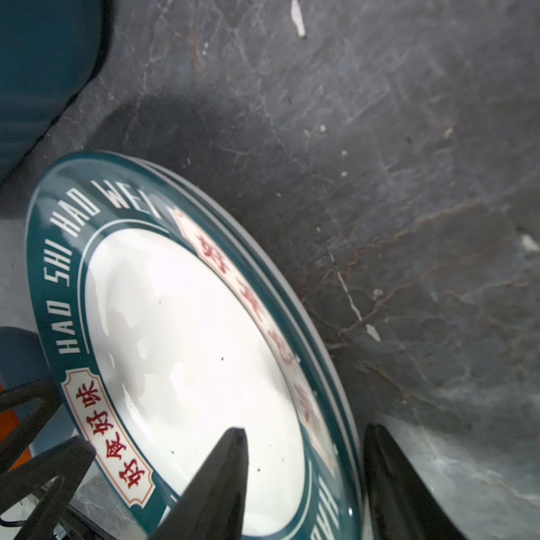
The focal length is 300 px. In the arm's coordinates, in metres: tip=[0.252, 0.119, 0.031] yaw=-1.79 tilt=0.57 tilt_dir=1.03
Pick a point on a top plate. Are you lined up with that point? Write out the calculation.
Top plate: at (183, 345)
Spot straight below the gripper: (308, 429)
Offset right in the image ≈ -0.071 m
Offset up in the image ≈ 0.004 m
Image right, in the arm's axes = (cos(yaw), sin(yaw)) = (cos(-1.79), sin(-1.79)) = (-0.217, -0.976)
Image up, in the arm's axes = (-sin(yaw), cos(yaw)) = (0.976, -0.217)
Move = offset right * image right + offset up * image up = -0.071 * (-0.217, -0.976) + 0.004 * (0.976, -0.217) = (0.019, 0.068) m
New position = tip + move = (0.252, 0.119) + (0.019, 0.068) = (0.271, 0.187) m
Length of the move = sqrt(0.019^2 + 0.068^2) = 0.071 m
Lined up (within 0.02 m)? 0.071 >= 0.02, so no
